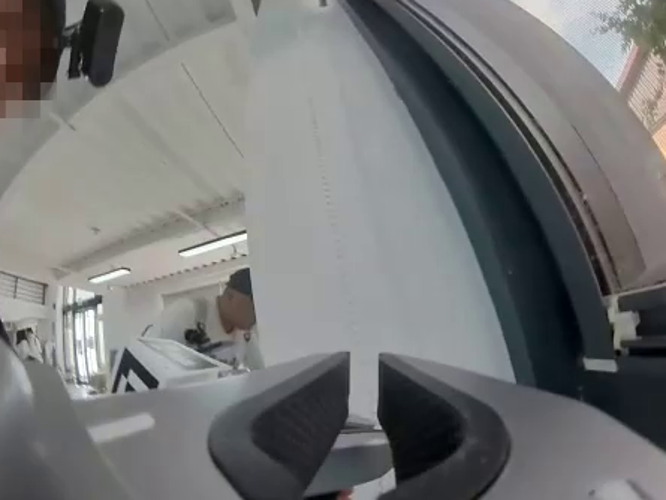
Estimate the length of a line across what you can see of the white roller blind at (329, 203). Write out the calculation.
True size ≈ 22.4 cm
Opposite edges: (250, 227), (437, 172)
Size in the image = √((437 - 250)² + (227 - 172)²) = 195 px
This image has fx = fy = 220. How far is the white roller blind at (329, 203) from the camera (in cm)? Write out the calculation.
Depth = focal length × true size / size in the image = 220 × 22.4 / 195 = 25.3 cm
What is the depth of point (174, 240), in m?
2.71
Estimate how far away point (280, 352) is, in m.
0.20
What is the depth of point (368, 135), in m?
0.27
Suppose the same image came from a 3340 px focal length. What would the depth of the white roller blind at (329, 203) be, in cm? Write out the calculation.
Depth = focal length × true size / size in the image = 3340 × 22.4 / 195 = 383.7 cm
